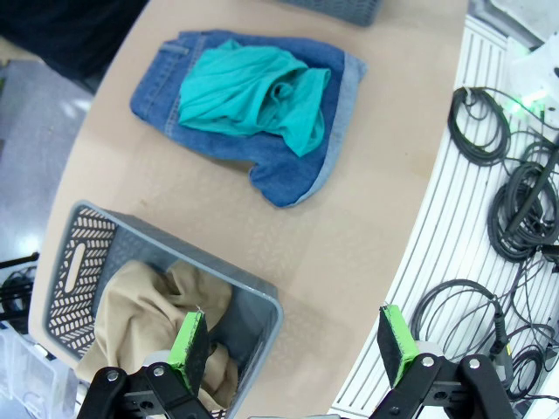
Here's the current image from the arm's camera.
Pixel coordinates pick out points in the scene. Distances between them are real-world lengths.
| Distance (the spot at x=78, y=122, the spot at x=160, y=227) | 133.3cm |
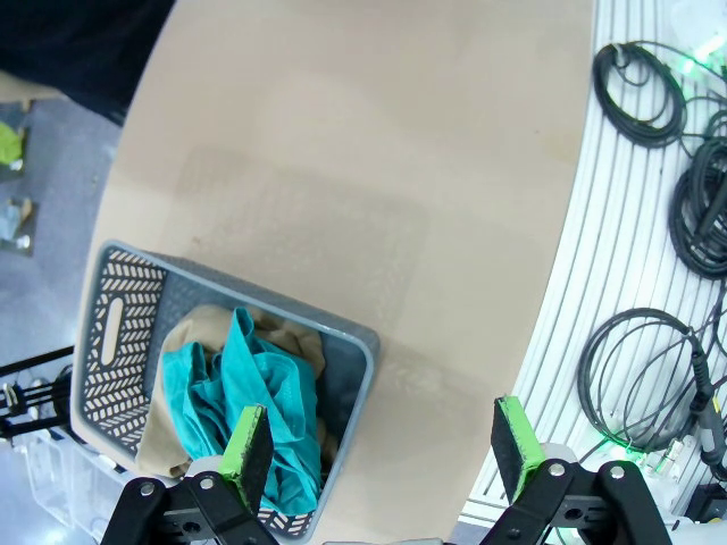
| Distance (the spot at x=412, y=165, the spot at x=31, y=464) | 241.8cm |
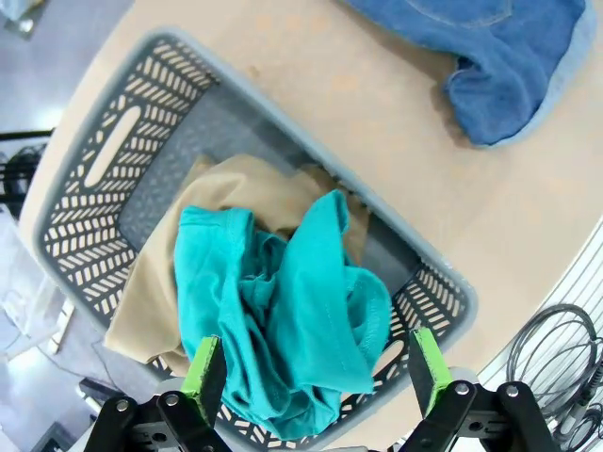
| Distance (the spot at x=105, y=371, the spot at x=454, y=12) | 193.9cm |
